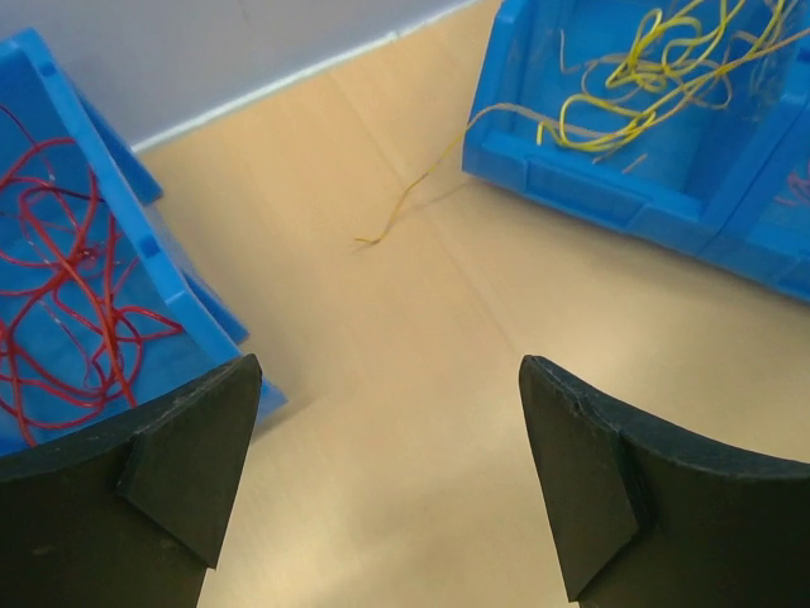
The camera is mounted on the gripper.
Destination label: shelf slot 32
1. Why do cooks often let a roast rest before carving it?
Resting helps the meat hold on to more of its juices when it is cut.
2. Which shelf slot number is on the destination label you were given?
The label says shelf slot 32.
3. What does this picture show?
My two dark gripper fingers are above a light wooden surface with blue plastic bins holding red and yellow cords.
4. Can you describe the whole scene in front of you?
I see a light wood-coloured surface with a blue bin of tangled red cords on the left and blue bins at the upper right, one holding yellow cords. One yellowish strand hangs over the edge of its bin toward the middle of the surface. Two dark gripper fingers reach in from the bottom corners, and a greyish surface is at the upper left.
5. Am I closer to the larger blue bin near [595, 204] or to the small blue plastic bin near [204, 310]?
small blue plastic bin
